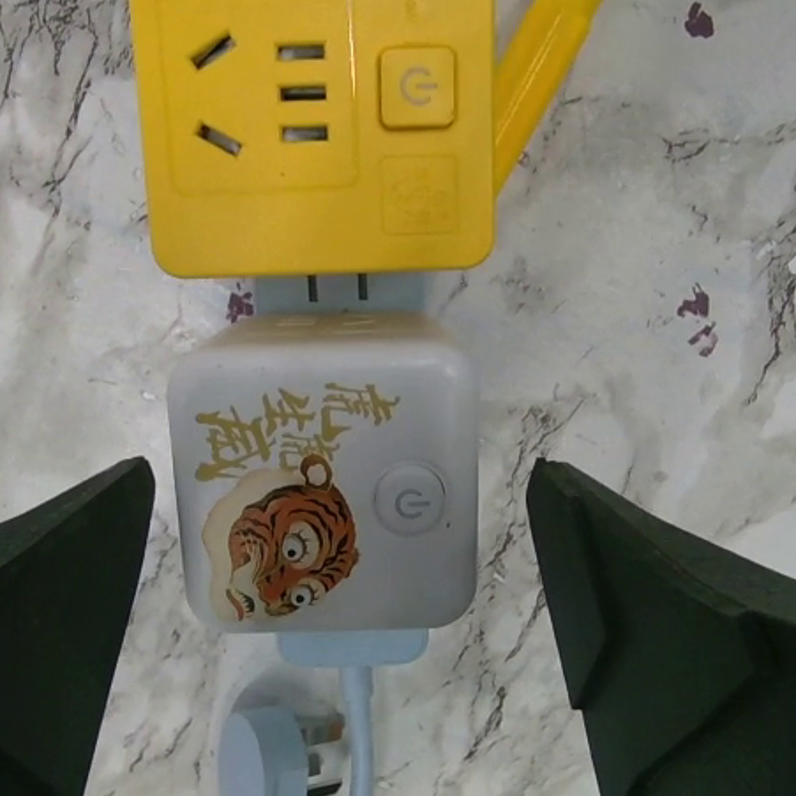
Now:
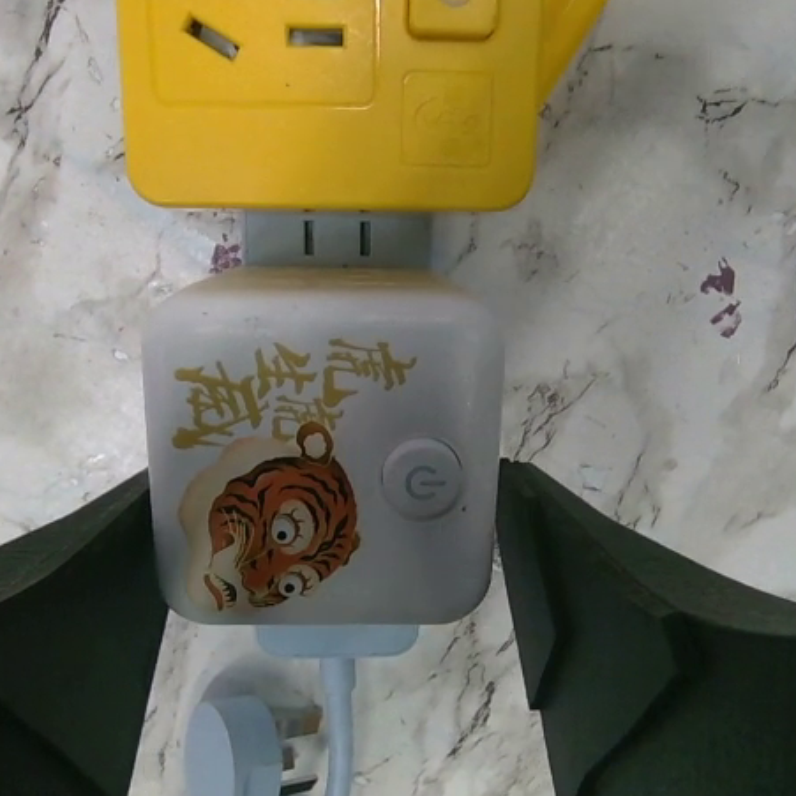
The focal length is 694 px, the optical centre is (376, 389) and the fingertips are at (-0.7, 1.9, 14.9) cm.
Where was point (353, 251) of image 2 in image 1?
[353, 296]
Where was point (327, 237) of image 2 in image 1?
[329, 285]
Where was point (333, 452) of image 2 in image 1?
[332, 480]
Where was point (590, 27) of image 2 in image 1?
[557, 88]
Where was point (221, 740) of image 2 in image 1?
[251, 748]
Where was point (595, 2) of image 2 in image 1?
[557, 73]
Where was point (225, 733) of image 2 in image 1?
[254, 742]
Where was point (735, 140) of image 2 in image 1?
[700, 176]
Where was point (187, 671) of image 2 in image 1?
[219, 684]
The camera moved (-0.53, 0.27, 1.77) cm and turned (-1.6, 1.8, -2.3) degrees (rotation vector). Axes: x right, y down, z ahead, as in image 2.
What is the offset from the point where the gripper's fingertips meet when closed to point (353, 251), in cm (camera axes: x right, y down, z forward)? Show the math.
Match in image 1: (353, 296)
Lens distortion: small
Without the rotation = (353, 296) rotated by (1.6, -1.8, 2.3) degrees = (335, 275)
Disparity in y = 275 - 251 = 24 px
Pixels from centre = 275 - 389 = -114 px
Depth = (focal length * move down - pixels from centre * move ahead) / disparity = (694 * 0.27 - (-114) * 1.77) / 24 = (187.38 - (-201.78)) / 24 = 389.16 / 24 = 16.2 cm
Right of the camera = (x - centre x) * depth / focal length = (353 - 376) * 16.2 / 694 = -0.5 cm
Down from the camera = (y - centre y) * depth / focal length = (251 - 389) * 16.2 / 694 = -3.2 cm
Offset = (right, down, depth) - fingertips = (-0.5, -3.2, 16.2) - (-0.7, 1.9, 14.9) = (0.2, -5.1, 1.3) cm
If I closed now, would that point be between the fingertips? no
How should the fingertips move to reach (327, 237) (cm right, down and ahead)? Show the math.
Match in image 1: (329, 285)
Lens distortion: small
Without the rotation = (329, 285) rotated by (1.6, -1.8, 2.3) degrees = (311, 263)
Disparity in y = 263 - 237 = 26 px
Pixels from centre = 263 - 389 = -126 px
Depth = (focal length * move down - pixels from centre * move ahead) / disparity = (694 * 0.27 - (-126) * 1.77) / 26 = (187.38 - (-223.02)) / 26 = 410.4 / 26 = 15.8 cm
Right of the camera = (x - centre x) * depth / focal length = (327 - 376) * 15.8 / 694 = -1.1 cm
Down from the camera = (y - centre y) * depth / focal length = (237 - 389) * 15.8 / 694 = -3.5 cm
Offset = (right, down, depth) - fingertips = (-1.1, -3.5, 15.8) - (-0.7, 1.9, 14.9) = (-0.4, -5.4, 0.9) cm
If I closed now, would that point be between the fingertips? no
